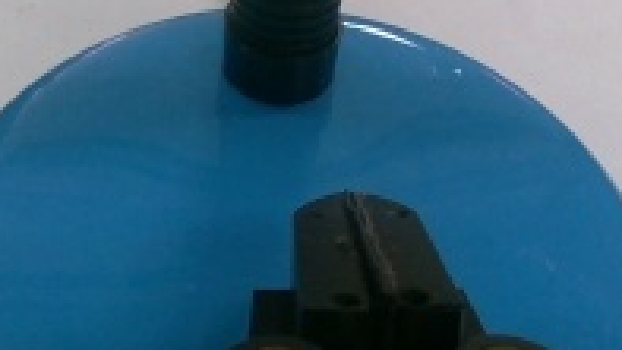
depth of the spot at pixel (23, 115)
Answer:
13.6 cm.
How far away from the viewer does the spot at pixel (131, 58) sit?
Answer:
15.1 cm.
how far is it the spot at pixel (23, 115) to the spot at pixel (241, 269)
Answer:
5.7 cm.
